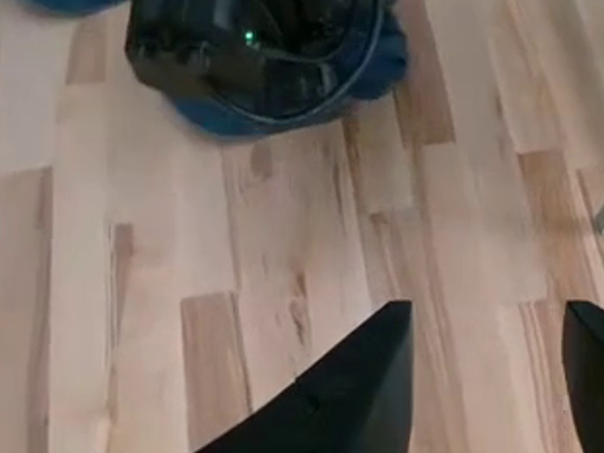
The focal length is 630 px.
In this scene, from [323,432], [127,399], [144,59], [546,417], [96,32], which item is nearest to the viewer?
[323,432]

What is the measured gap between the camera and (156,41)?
31.7cm

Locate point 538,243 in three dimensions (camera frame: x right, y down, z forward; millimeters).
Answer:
(177, 13, 449)

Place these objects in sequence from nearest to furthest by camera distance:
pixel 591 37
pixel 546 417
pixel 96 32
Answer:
pixel 546 417 < pixel 591 37 < pixel 96 32

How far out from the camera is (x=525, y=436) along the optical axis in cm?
40.4

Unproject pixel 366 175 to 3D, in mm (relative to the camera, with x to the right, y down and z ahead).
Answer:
(51, -39, 487)

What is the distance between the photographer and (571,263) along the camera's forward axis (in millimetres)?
440

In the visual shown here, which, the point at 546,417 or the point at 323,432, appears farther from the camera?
the point at 546,417

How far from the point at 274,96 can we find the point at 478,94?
191 millimetres

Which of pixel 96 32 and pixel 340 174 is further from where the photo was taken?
pixel 96 32

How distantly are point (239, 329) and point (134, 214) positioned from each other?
0.12 metres

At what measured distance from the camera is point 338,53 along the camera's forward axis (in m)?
0.40

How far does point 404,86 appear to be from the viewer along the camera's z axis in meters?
0.51

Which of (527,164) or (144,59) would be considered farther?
(527,164)

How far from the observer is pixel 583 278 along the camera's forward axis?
435mm

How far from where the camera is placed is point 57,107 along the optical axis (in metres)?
0.54

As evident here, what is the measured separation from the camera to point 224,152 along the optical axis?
50.9 cm

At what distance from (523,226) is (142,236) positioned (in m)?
0.28

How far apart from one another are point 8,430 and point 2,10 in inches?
13.43

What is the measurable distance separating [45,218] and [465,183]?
1.020 feet

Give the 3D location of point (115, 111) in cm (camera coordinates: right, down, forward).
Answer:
(-14.1, -9.0, 53.4)

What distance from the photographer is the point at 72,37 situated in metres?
0.56

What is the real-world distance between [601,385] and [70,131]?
1.671 feet
